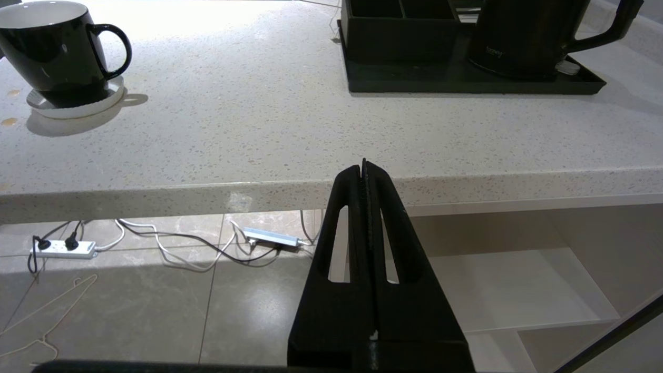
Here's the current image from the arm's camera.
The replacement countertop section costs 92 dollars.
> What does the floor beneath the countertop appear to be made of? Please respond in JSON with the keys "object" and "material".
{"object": "floor", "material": "tile"}
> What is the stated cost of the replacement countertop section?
The stated cost of the replacement countertop section is 92 dollars.
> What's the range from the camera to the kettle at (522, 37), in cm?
44.4 centimeters
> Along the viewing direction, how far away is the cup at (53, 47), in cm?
34.4 centimeters
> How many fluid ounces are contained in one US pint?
One US pint contains 16 US fluid ounces.
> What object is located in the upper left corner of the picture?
It is a mug with a dark exterior and a white interior.
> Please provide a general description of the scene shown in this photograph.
The photograph shows a pale, speckled countertop holding several dark household items, with a black gripper extending towards it from the bottom of the view. Below the countertop, cables and power strips lie on a tiled floor, and pale open shelving stands to the right.
